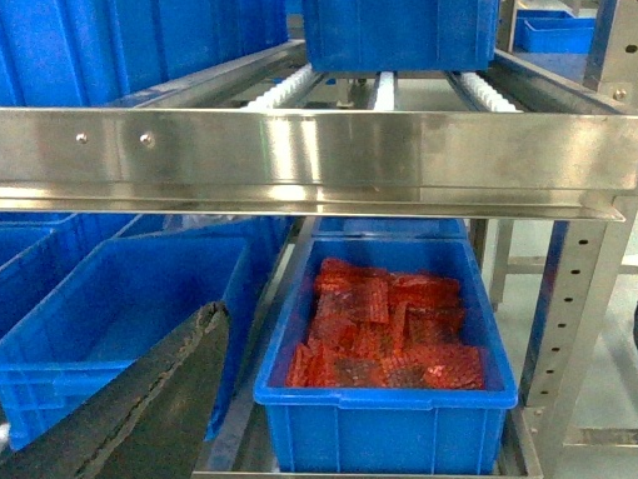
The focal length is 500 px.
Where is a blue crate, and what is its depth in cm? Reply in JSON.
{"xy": [395, 430], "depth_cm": 69.8}
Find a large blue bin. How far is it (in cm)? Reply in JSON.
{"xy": [20, 264], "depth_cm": 103.6}
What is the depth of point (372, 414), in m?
0.683
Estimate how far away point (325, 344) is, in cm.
87.0
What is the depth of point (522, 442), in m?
0.784
